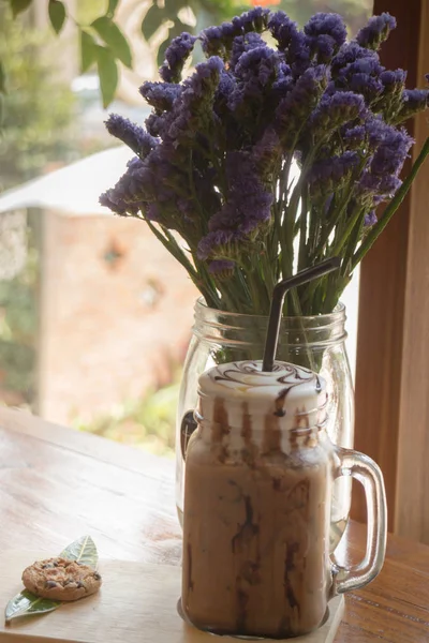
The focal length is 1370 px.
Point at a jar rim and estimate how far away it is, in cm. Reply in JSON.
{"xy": [284, 318], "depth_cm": 80.7}
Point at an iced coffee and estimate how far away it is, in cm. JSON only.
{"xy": [259, 504], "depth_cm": 72.1}
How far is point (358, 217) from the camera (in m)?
0.809
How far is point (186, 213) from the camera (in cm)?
79.4
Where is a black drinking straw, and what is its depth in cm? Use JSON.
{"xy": [280, 300], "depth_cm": 73.6}
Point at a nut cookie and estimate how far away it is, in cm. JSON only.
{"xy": [61, 579], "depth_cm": 79.5}
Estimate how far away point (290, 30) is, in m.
0.789
